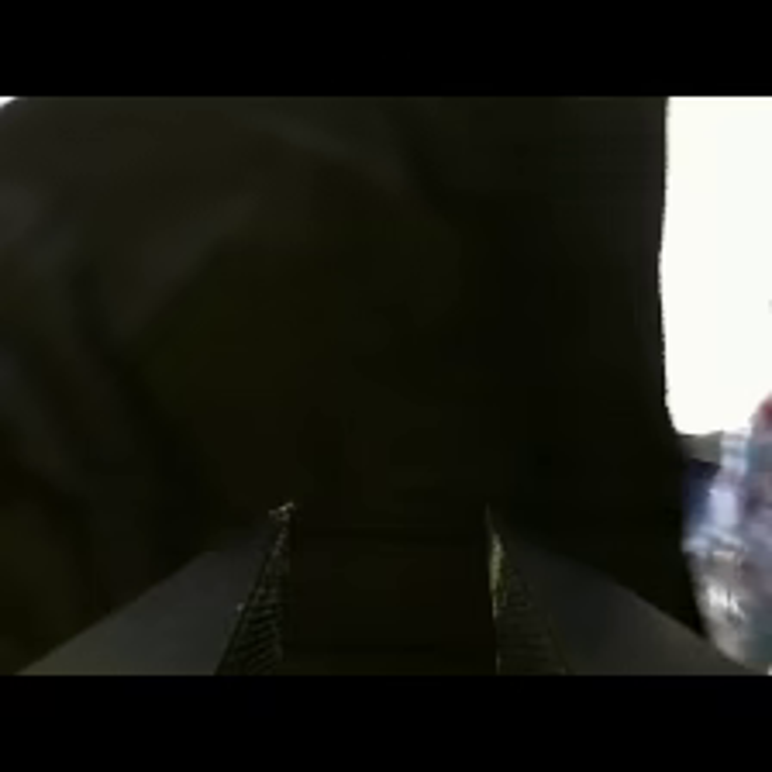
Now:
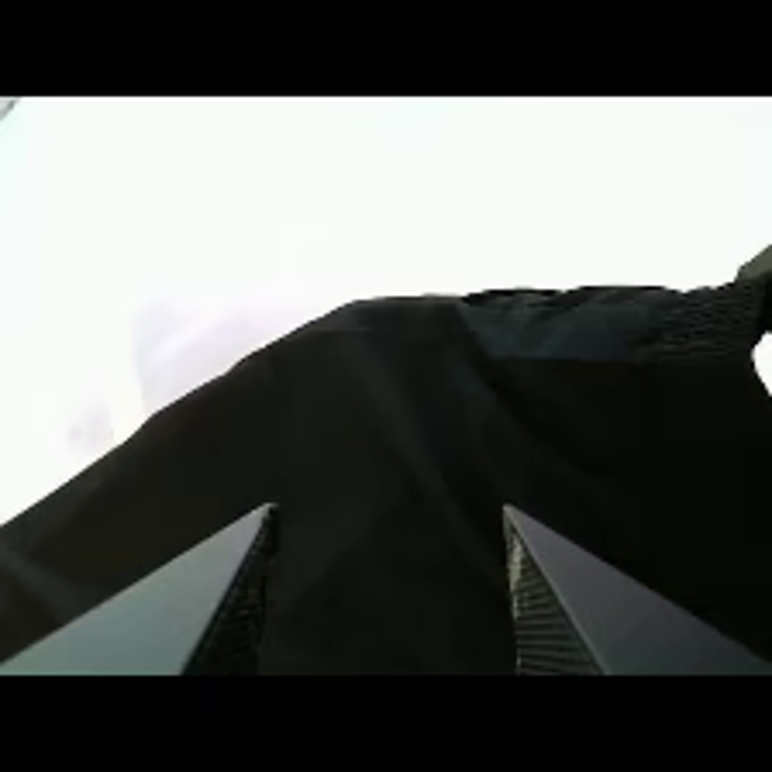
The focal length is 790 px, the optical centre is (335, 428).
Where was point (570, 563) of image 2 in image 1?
on the gripper
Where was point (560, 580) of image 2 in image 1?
on the gripper
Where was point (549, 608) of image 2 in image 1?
on the gripper
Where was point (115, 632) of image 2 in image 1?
on the gripper
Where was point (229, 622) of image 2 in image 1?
on the gripper
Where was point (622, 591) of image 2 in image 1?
on the gripper
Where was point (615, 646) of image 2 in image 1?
on the gripper
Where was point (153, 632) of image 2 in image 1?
on the gripper
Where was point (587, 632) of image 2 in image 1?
on the gripper
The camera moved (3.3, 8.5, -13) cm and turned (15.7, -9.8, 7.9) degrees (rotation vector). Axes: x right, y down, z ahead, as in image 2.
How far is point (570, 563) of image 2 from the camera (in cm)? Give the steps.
Same point in image 1: it moves with the camera, so can't triangulate
Estimated depth ≈ 14.8 cm
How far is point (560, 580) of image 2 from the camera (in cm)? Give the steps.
Same point in image 1: it moves with the camera, so can't triangulate
Estimated depth ≈ 14.4 cm
